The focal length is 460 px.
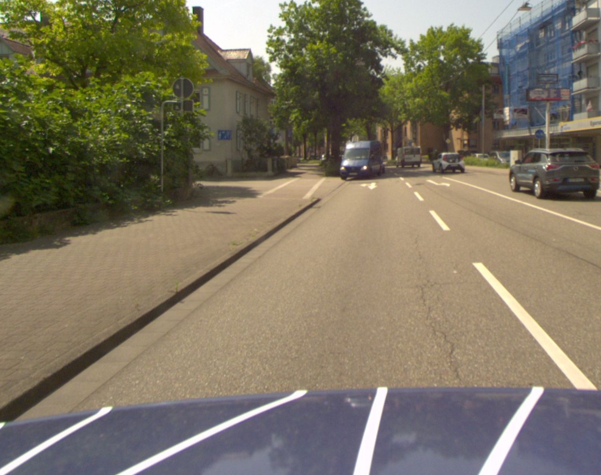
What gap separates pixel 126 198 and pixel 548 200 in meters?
11.7

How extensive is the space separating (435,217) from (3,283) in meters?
8.65

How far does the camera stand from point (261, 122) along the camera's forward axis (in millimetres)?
38451

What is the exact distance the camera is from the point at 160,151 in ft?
45.5

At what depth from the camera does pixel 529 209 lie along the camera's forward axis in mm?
11890

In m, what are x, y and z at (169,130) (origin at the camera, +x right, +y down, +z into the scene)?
(-3.89, -3.34, 14.77)

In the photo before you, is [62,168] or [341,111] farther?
[341,111]

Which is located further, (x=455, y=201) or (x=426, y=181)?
(x=426, y=181)

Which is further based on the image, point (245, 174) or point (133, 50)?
point (245, 174)

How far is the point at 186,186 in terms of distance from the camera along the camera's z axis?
53.5 feet

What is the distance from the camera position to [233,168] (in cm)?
3185

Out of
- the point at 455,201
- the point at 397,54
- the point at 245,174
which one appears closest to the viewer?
the point at 455,201

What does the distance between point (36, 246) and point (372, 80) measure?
31468 mm

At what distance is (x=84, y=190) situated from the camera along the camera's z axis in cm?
1189

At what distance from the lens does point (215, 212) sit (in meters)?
13.7

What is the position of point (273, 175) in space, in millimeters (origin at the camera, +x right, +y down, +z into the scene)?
(-1620, -4310, 32103)

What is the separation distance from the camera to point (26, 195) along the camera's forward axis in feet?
30.6

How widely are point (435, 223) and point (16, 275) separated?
782cm

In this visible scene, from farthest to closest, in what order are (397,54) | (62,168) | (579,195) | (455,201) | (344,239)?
1. (397,54)
2. (455,201)
3. (579,195)
4. (62,168)
5. (344,239)

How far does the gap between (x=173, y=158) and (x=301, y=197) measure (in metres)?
5.58

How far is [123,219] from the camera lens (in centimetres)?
1186

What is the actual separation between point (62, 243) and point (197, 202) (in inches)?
280

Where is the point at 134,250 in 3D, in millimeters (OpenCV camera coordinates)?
(-2762, 157, 8761)
